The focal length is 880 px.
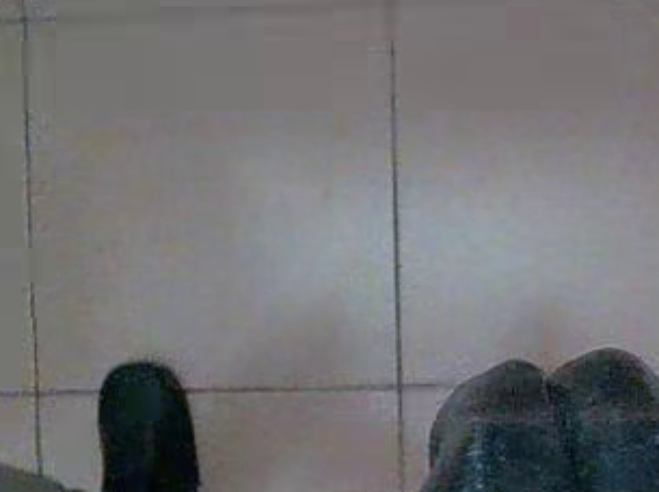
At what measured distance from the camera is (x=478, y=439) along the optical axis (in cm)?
6.7

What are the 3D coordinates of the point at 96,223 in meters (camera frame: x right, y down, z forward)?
(-0.178, -0.016, 0.724)

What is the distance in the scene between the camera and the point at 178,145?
713 mm

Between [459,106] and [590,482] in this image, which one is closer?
[590,482]

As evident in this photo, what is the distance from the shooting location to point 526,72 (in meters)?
0.662

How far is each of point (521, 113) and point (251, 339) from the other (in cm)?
27.1

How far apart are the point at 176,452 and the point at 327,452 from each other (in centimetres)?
11.7

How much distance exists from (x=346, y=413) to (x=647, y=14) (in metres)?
0.379

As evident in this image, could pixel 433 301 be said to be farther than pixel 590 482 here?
Yes

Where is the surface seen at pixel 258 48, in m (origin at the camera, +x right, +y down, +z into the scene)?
(-0.051, -0.149, 0.702)

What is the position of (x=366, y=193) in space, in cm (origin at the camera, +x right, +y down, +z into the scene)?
(3.0, -4.0, 68.4)

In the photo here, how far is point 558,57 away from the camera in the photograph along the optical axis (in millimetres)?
658

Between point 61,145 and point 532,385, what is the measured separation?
2.281 ft

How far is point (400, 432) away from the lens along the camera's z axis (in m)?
0.669

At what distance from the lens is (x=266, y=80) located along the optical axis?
0.701m

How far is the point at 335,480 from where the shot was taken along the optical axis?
2.218ft

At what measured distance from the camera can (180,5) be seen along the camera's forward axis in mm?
714

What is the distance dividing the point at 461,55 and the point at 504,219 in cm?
12.8

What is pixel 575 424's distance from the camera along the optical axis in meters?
0.073

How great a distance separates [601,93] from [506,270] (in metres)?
0.151
